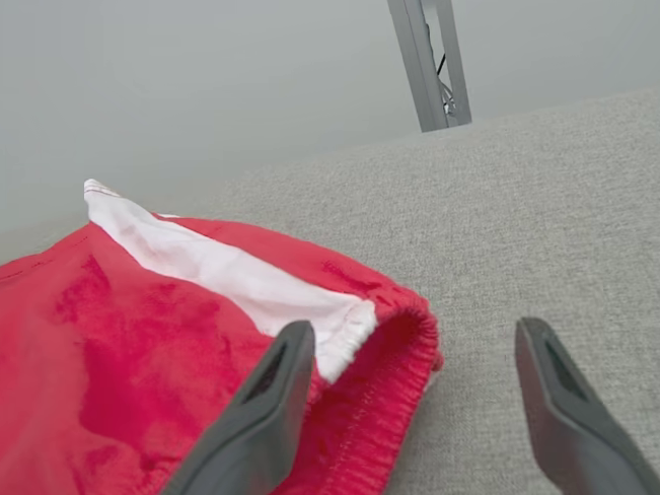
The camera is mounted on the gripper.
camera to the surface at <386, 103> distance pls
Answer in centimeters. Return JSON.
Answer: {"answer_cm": 64.4}
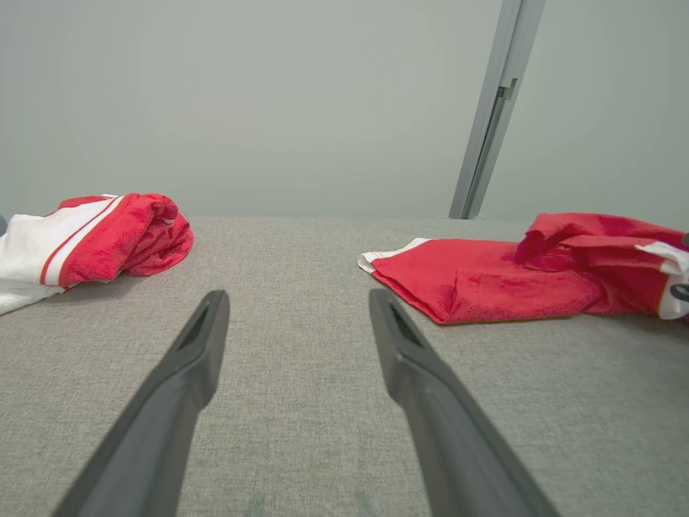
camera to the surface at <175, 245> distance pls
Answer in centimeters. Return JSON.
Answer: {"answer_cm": 32.8}
